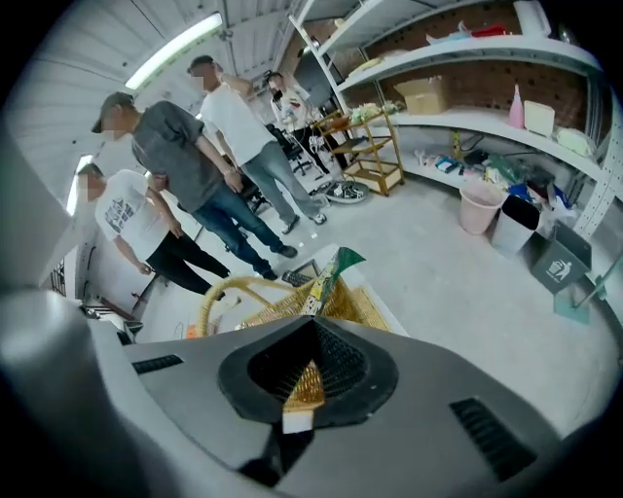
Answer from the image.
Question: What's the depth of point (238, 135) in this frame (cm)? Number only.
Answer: 84.5

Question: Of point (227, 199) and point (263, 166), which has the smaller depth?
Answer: point (227, 199)

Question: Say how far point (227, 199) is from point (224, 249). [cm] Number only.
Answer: 177.6

